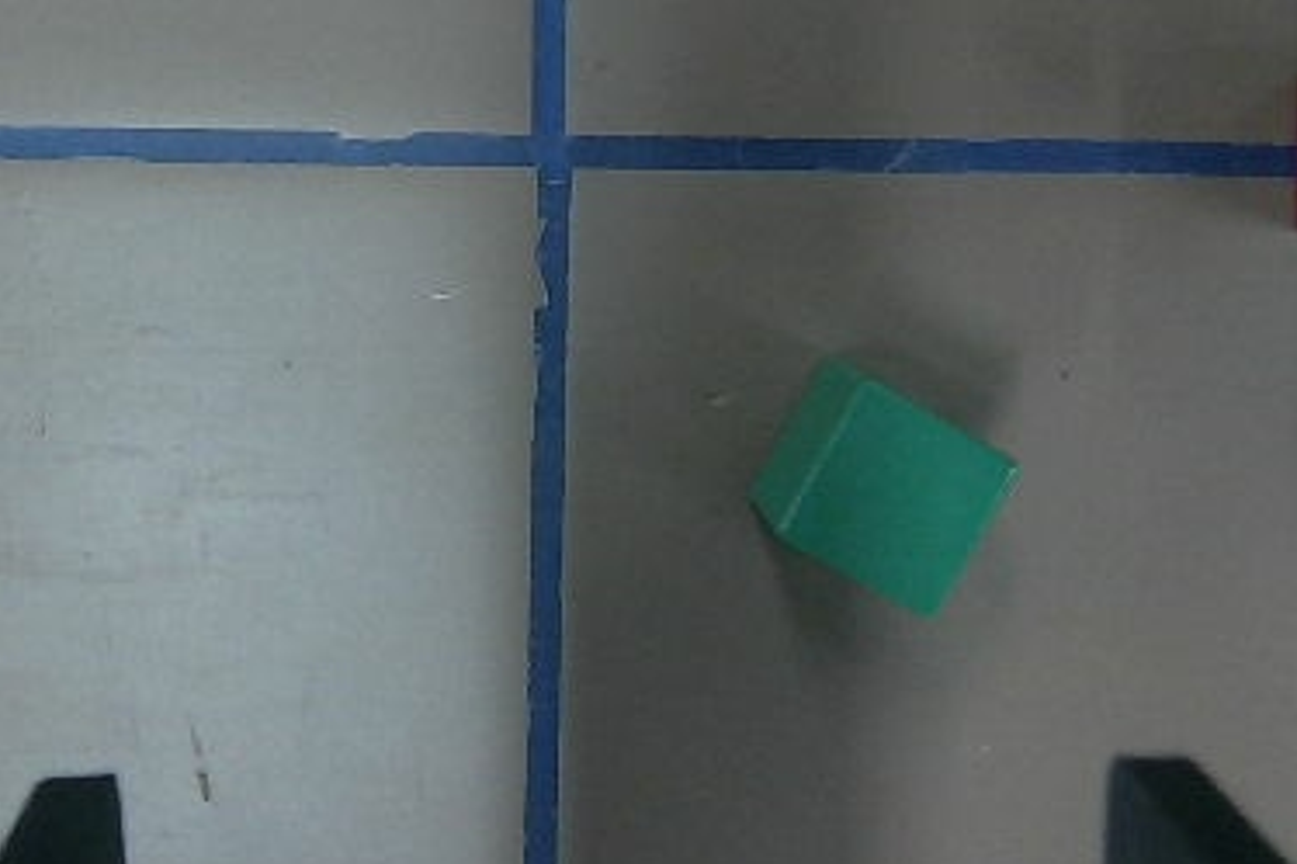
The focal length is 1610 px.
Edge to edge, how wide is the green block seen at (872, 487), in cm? ~6.0 cm
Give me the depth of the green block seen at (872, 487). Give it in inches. ~16.9 in
